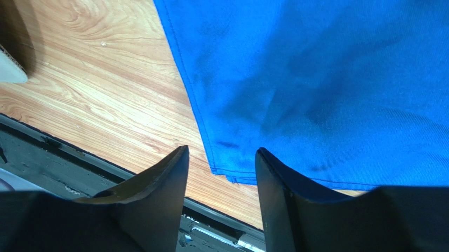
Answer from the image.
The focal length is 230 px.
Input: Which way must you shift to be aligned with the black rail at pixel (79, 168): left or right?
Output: Left.
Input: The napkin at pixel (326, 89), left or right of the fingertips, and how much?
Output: Probably 5.8 centimeters right.
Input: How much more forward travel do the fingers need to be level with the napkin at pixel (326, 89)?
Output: Looks like 1.2 centimeters.
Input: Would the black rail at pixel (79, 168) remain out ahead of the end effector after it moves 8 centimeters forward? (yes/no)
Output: No.
